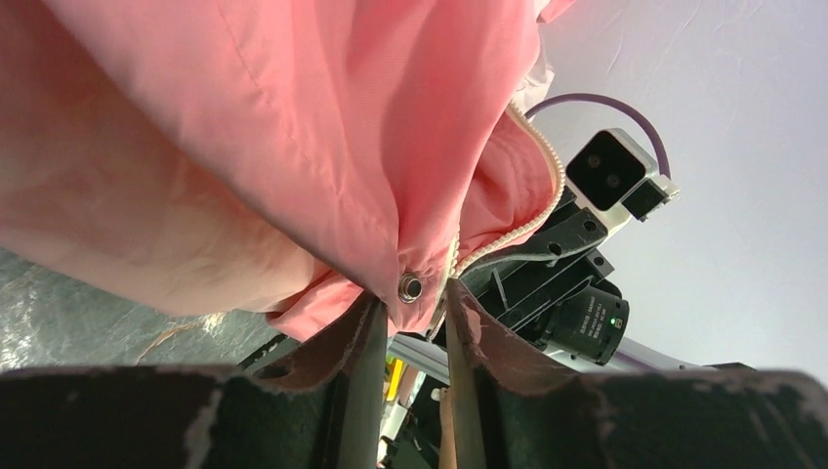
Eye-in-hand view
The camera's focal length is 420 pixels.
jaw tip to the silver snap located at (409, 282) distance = 1.4 cm
